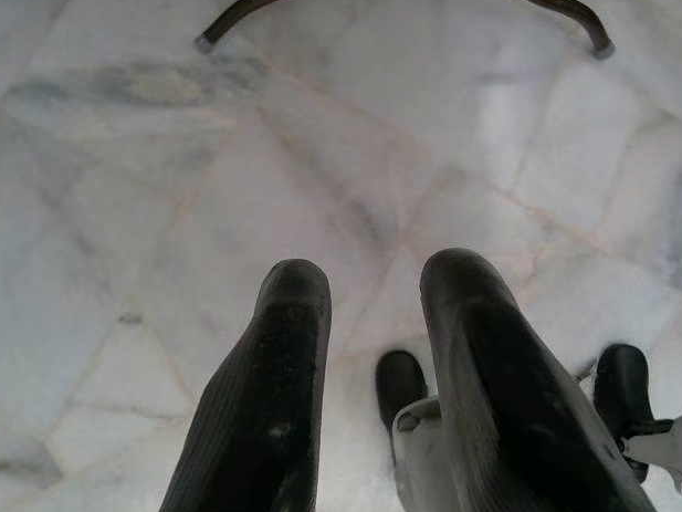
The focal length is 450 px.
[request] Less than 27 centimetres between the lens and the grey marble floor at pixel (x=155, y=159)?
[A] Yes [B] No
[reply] [B]
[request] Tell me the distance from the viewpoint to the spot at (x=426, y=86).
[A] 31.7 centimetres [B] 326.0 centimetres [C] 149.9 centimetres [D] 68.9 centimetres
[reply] [D]
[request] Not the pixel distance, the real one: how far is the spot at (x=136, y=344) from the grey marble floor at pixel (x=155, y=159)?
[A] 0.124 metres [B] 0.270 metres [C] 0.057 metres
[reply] [B]
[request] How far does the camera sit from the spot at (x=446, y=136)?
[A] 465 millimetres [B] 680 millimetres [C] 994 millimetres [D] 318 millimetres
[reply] [B]
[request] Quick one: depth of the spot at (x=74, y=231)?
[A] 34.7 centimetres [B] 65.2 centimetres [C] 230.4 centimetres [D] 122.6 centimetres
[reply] [B]
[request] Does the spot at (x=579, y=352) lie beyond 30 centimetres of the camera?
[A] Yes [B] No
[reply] [A]
